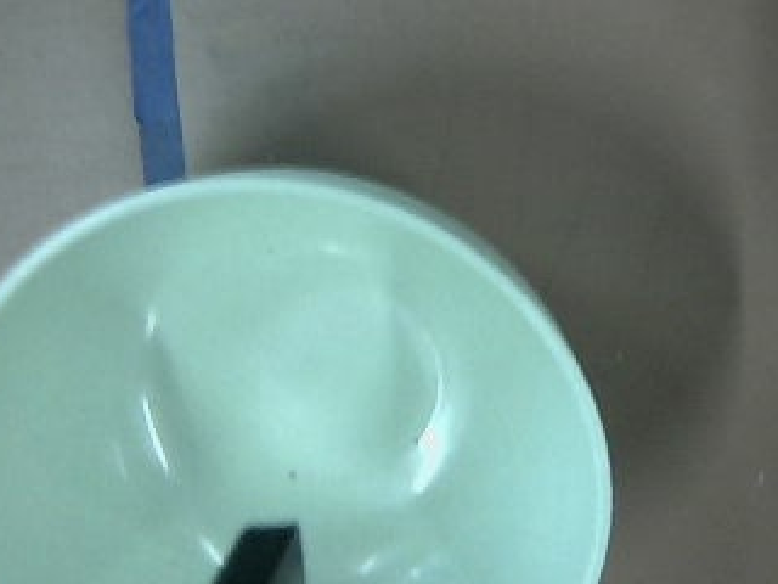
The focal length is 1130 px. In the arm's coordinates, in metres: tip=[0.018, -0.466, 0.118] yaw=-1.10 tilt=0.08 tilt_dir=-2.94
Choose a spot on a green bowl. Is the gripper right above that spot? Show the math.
Green bowl: at (229, 354)
Going straight down, the gripper lands at: (617, 286)
Offset right in the image ~ -0.094 m
Offset up in the image ~ -0.014 m
Image right, in the arm's axes = (cos(yaw), sin(yaw)) = (cos(-1.10), sin(-1.10)) = (0.454, -0.891)
Image up, in the arm's axes = (-sin(yaw), cos(yaw)) = (0.891, 0.454)
Move = offset right * image right + offset up * image up = -0.094 * (0.454, -0.891) + (-0.014) * (0.891, 0.454) = (-0.055, 0.077) m
Target = tip + move = (0.018, -0.466) + (-0.055, 0.077) = (-0.037, -0.389) m
Length of the move = sqrt((-0.055)**2 + 0.077**2) = 0.095 m
Lined up (within 0.02 m)? 0.095 >= 0.02, so no
